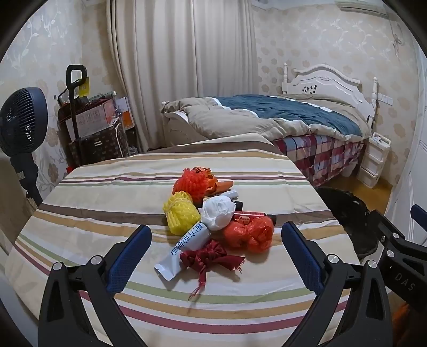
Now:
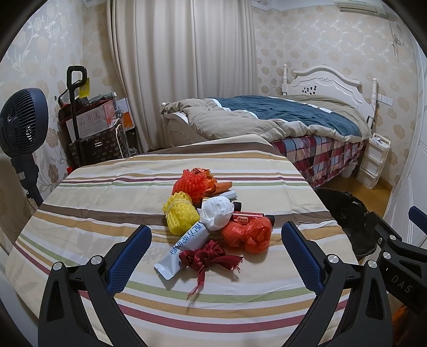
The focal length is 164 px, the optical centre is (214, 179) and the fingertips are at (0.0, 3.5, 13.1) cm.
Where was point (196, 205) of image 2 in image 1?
[197, 205]
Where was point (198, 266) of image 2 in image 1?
[199, 267]
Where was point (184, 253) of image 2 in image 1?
[185, 253]
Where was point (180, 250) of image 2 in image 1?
[181, 251]
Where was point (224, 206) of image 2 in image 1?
[225, 206]
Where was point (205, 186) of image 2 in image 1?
[206, 185]
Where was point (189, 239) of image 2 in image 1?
[190, 239]
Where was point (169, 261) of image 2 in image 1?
[170, 261]
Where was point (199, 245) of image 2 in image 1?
[200, 245]
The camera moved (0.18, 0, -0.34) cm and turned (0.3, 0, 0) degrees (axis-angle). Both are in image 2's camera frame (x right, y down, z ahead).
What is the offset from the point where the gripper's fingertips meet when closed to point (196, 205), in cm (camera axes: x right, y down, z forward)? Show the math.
In image 1: (197, 205)
Lens distortion: small
With the camera's turn undone = (197, 205) rotated by (-0.3, 0, 0) degrees = (197, 206)
Shift in x = 197 - 196 = 1 px, too small to triangulate
Depth by eye ~ 28.5 cm
Right of the camera = (x - centre x) * depth / focal length = (196 - 214) * 28.5 / 164 = -3.1 cm
Down from the camera = (y - centre y) * depth / focal length = (205 - 179) * 28.5 / 164 = 4.5 cm
From the fingertips = (right, down, depth) - fingertips = (-3.1, 4.5, 28.5) - (0.0, 3.5, 13.1) = (-3.1, 1.0, 15.4) cm
If I closed now, would that point be between the fingertips? no
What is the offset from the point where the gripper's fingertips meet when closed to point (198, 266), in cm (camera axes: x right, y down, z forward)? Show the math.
In image 1: (199, 267)
Lens distortion: too large to triangulate
Depth by eye ~ 18.6 cm
Right of the camera ~ -2.0 cm
Down from the camera ~ 11.1 cm
From the fingertips = (right, down, depth) - fingertips = (-2.0, 11.1, 18.6) - (0.0, 3.5, 13.1) = (-2.0, 7.6, 5.5) cm
If I closed now, would that point be between the fingertips? no
